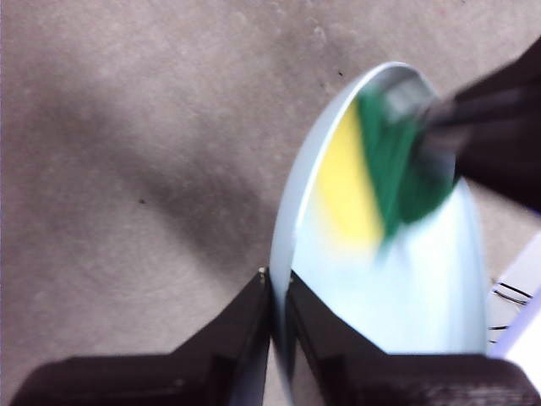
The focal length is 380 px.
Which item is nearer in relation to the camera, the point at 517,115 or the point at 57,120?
the point at 517,115

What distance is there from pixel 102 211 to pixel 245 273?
11.7cm

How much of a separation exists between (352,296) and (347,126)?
0.074 m

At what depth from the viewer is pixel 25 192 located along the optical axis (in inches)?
10.56

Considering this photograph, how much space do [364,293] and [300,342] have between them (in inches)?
3.66

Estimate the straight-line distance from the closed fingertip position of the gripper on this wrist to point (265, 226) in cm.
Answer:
19.0

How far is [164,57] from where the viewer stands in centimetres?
32.4

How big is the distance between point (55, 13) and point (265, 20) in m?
0.174

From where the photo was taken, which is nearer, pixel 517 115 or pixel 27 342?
pixel 517 115

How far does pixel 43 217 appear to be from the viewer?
268 millimetres

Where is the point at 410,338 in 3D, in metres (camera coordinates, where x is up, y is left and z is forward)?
(-0.069, -0.068, 0.196)

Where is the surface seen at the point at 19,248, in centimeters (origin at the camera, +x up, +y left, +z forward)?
(-3.0, 17.4, 26.1)

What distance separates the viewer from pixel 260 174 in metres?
0.327

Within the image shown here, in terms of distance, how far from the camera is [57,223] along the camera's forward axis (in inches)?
10.64

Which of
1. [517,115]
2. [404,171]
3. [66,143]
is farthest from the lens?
[66,143]

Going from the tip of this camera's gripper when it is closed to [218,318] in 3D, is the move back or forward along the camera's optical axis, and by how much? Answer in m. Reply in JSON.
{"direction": "back", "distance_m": 0.038}

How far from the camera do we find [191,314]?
288mm

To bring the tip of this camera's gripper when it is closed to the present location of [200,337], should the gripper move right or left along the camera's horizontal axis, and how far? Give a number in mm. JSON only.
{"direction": "left", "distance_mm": 17}

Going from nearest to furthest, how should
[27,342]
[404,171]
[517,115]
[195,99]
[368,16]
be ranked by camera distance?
[517,115]
[404,171]
[27,342]
[195,99]
[368,16]

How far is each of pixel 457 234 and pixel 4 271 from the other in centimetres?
29.2

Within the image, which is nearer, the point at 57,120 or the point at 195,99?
the point at 57,120

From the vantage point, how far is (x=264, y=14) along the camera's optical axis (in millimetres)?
362

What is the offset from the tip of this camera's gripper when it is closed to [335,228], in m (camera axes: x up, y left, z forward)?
(0.016, -0.025, 0.029)

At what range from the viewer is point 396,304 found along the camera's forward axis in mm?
193

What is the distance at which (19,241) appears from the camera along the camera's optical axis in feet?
0.858

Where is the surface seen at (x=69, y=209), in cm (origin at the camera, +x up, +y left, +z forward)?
(-0.4, 14.7, 27.4)

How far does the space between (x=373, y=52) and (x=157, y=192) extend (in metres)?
0.257
